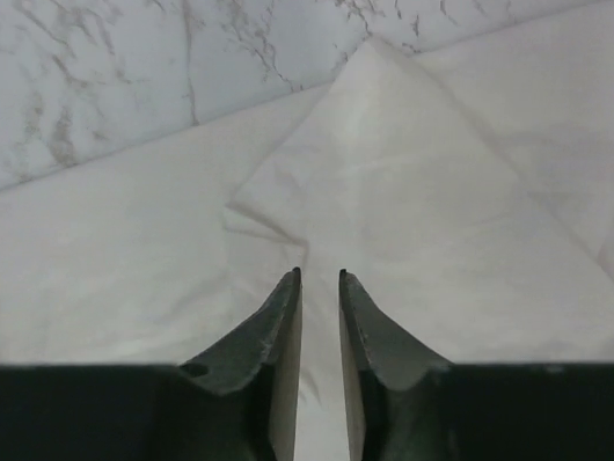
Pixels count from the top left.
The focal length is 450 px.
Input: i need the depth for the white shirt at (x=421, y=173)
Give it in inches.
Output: about 8.9 in
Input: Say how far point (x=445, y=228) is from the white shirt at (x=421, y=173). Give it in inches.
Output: about 1.2 in
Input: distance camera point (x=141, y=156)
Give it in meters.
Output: about 0.239 m
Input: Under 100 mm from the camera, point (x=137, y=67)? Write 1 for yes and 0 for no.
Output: 0
